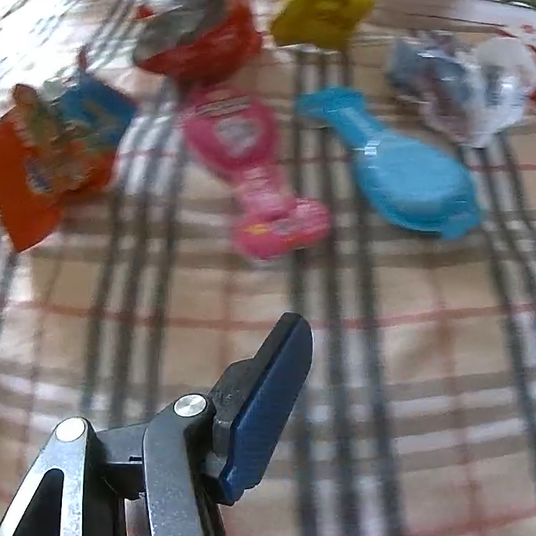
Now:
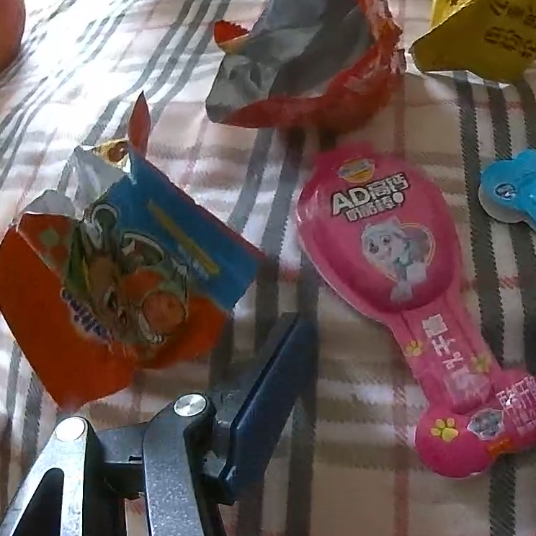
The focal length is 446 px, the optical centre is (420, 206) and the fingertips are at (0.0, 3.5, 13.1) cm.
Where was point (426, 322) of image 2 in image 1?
[250, 171]
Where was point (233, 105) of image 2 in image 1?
[145, 57]
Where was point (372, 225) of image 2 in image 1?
[222, 119]
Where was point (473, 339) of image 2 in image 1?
[279, 181]
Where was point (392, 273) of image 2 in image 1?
[231, 142]
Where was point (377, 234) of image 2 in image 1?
[224, 123]
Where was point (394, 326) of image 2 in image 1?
[230, 175]
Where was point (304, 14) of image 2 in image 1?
[193, 2]
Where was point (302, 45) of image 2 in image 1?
[193, 25]
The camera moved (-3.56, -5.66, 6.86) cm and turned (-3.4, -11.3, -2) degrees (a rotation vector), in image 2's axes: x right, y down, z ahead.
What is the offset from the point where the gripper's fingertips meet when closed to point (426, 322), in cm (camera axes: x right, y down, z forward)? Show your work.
In image 1: (250, 171)
Lens distortion: small
With the camera's turn undone = (250, 171) rotated by (3.4, 11.3, 2) degrees = (346, 143)
Disparity in y = 143 - 322 = -179 px
Pixels from centre = 143 - 206 = -63 px
Depth = (focal length * move down - pixels from centre * move ahead) / disparity = (446 * (-5.66) - (-63) * 6.86) / (-179) = (-2524.36 - (-432.18)) / (-179) = -2092.18 / (-179) = 11.7 cm
Right of the camera = (x - centre x) * depth / focal length = (426 - 420) * 11.7 / 446 = 0.2 cm
Down from the camera = (y - centre y) * depth / focal length = (322 - 206) * 11.7 / 446 = 3.0 cm
From the fingertips = (right, down, depth) - fingertips = (0.2, 3.0, 11.7) - (0.0, 3.5, 13.1) = (0.2, -0.5, -1.4) cm
Would closing now pinch that exact spot? yes
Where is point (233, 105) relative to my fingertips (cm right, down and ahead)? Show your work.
In image 1: (145, 57)
Lens distortion: too large to triangulate
Depth ~ 12.6 cm
Right of the camera ~ -5.8 cm
Down from the camera ~ -3.1 cm
From the fingertips = (right, down, depth) - fingertips = (-5.8, -3.1, 12.6) - (0.0, 3.5, 13.1) = (-5.8, -6.6, -0.5) cm
Would closing now pinch that exact spot? no
